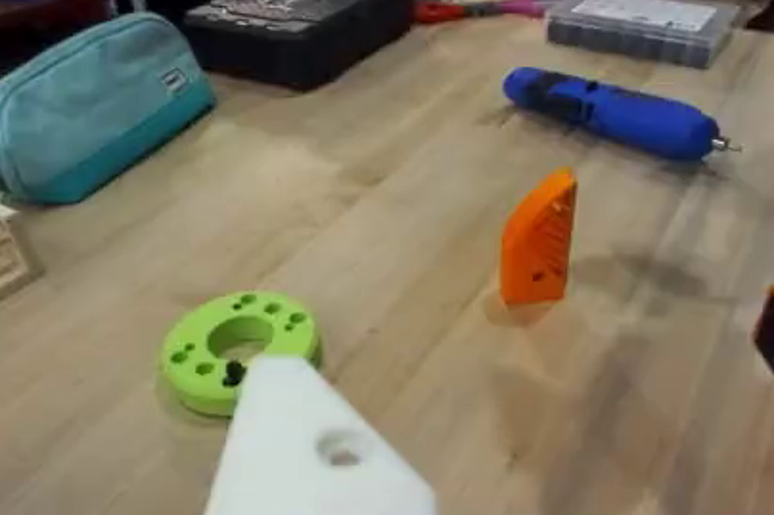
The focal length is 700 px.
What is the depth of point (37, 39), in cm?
140.5
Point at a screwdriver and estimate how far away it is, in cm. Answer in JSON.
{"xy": [656, 123], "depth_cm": 57.9}
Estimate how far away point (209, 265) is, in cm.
49.5
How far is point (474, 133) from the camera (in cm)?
64.7
